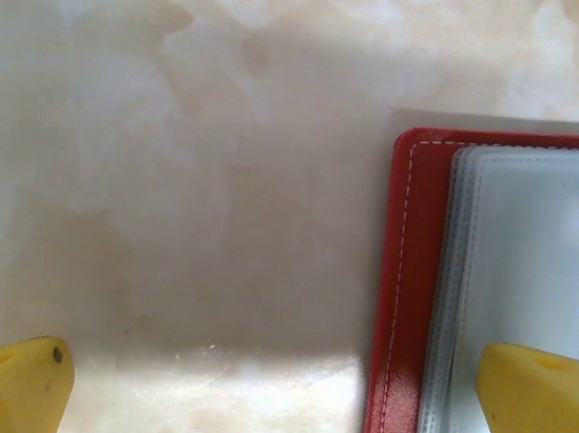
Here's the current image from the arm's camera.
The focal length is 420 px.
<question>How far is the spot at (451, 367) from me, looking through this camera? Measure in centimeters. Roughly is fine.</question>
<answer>10 centimeters</answer>
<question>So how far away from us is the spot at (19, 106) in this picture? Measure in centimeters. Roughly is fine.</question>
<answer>8 centimeters</answer>
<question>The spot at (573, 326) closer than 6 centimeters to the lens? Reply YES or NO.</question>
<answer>NO</answer>
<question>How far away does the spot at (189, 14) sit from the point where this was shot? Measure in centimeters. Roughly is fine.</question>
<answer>9 centimeters</answer>
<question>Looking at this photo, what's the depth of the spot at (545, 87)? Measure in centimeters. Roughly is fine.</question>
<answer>10 centimeters</answer>
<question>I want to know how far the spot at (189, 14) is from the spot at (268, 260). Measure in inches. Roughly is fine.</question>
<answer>2 inches</answer>
